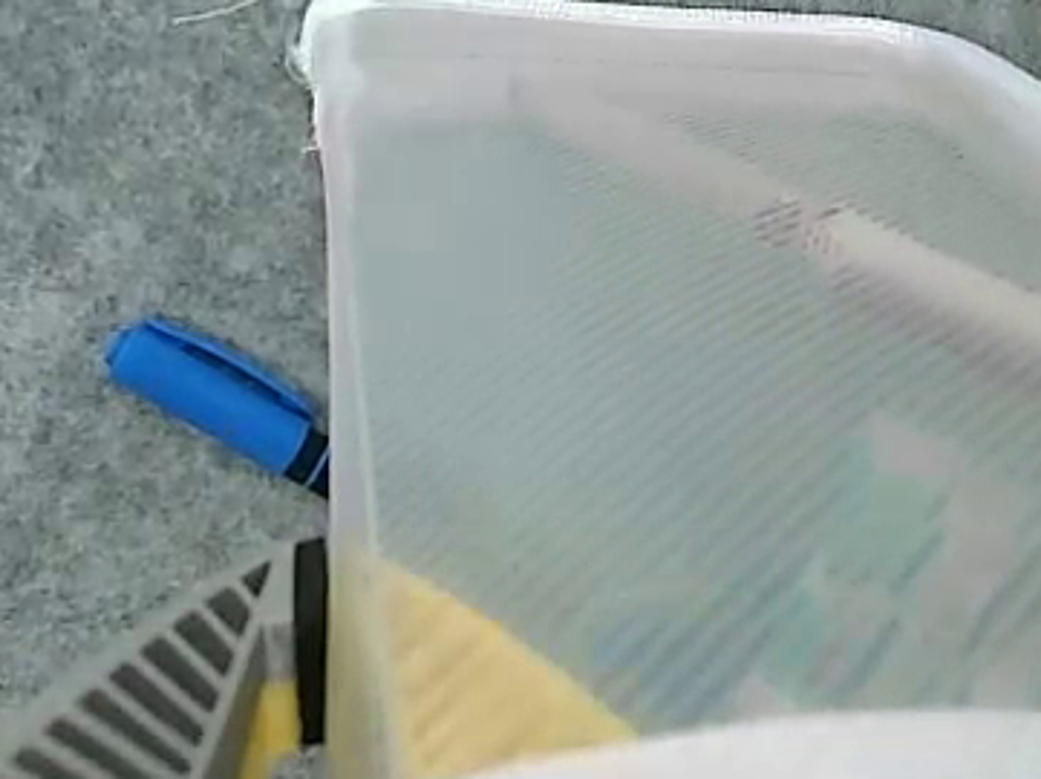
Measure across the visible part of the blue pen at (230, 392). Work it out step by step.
Physical size: about 1.6 cm
Edges: (207, 434), (250, 359)
Size in the image = sqrt((250 - 207)^2 + (434 - 359)^2) = 86 px
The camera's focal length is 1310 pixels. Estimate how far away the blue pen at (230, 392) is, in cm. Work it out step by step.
Depth = focal length * physical size / size in the image = 1310 * 1.6 / 86 = 24.4 cm
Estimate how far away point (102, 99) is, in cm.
23.4
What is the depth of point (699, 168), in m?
0.186
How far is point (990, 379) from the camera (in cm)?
18.6
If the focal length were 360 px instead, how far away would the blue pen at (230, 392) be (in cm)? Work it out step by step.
Depth = focal length * physical size / size in the image = 360 * 1.6 / 86 = 6.7 cm
